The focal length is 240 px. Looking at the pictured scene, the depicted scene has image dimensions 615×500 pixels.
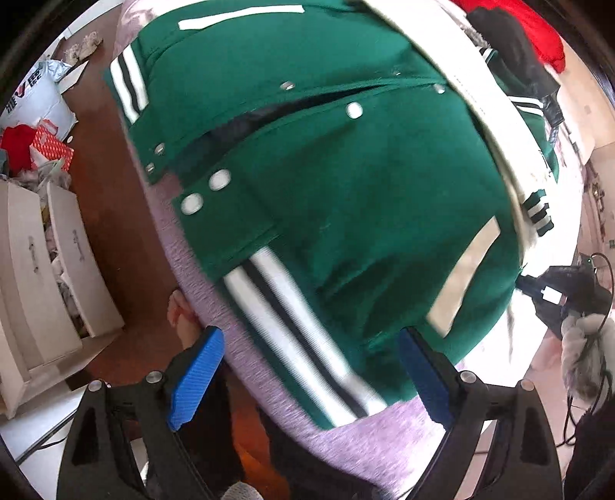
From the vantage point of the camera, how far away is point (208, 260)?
0.474 feet

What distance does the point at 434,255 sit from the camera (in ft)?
0.573

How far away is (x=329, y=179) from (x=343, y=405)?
0.164 m

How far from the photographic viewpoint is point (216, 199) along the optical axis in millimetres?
146

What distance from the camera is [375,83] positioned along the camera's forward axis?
0.173m

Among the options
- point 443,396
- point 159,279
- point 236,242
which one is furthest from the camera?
point 159,279

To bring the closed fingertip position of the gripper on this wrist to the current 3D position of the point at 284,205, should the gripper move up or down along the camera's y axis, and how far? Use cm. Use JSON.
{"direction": "up", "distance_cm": 7.1}

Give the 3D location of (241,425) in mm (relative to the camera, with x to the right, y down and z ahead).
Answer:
(-186, 462, 521)

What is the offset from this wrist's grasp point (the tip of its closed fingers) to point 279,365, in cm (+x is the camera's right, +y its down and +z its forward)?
(-2.0, 3.7, 1.8)

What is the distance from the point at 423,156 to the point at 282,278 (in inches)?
6.44

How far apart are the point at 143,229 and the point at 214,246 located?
51.6 centimetres

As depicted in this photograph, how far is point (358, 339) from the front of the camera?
157 millimetres

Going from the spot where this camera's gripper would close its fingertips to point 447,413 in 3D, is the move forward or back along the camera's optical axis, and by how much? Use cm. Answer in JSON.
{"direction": "back", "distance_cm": 7.7}

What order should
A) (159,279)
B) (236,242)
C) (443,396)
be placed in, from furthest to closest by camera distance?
(159,279) → (236,242) → (443,396)

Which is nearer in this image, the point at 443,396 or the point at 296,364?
the point at 443,396

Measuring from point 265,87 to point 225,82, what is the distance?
0.035 metres

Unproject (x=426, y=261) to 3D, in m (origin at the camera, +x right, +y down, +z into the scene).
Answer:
(0.095, 0.001, 0.173)

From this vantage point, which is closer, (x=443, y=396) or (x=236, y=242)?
(x=443, y=396)

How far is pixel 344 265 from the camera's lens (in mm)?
161

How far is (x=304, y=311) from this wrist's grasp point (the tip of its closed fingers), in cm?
2.1

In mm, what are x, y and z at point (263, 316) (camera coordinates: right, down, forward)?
(-29, 37, 148)

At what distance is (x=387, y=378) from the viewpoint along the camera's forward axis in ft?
0.495

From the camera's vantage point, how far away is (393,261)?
0.167 metres

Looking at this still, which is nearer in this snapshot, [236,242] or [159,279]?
[236,242]

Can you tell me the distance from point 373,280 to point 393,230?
4.1 cm

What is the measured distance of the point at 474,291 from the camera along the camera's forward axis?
0.179 meters

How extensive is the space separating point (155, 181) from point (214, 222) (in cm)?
8.8
